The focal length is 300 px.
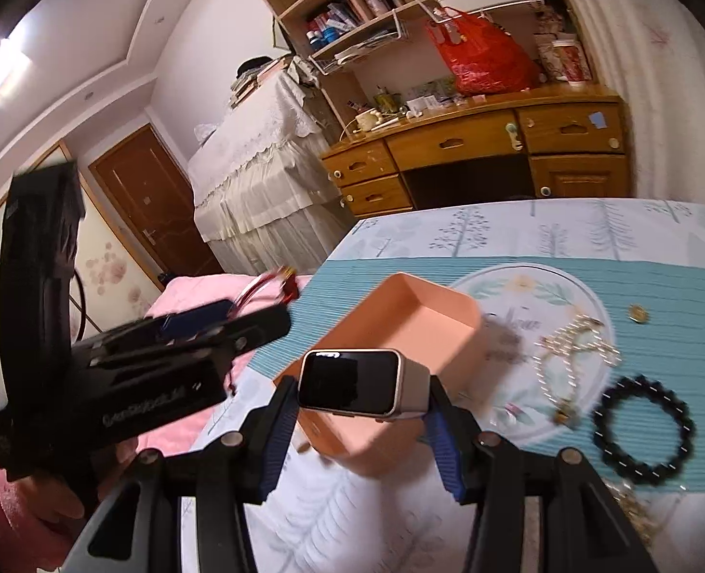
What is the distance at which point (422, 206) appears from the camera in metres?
1.168

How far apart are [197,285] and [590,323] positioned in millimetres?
1501

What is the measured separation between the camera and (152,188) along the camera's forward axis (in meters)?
2.634

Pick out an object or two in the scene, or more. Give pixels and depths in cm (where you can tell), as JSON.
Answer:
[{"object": "teal mat", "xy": [339, 291], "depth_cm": 42.6}, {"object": "smartwatch", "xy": [353, 380], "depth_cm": 10.0}, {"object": "black bead bracelet", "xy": [645, 429]}]

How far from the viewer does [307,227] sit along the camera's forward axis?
4.679ft

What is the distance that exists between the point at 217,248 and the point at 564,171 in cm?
238.4

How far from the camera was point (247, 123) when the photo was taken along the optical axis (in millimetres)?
1394

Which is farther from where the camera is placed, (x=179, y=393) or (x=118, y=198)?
(x=118, y=198)

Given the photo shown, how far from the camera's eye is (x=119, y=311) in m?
2.052

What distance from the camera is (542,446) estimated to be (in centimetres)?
15.2

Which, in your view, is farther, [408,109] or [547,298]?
[408,109]

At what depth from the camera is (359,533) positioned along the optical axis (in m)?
0.163

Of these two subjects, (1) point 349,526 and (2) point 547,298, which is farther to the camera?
(2) point 547,298

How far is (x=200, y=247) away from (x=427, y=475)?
354.2 cm

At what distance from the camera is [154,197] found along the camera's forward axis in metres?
2.672

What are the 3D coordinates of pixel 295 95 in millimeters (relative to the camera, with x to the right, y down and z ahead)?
(-274, -910, 1171)

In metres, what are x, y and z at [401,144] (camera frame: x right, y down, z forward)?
(0.174, -0.515, 0.970)

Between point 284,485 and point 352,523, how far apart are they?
0.272 ft
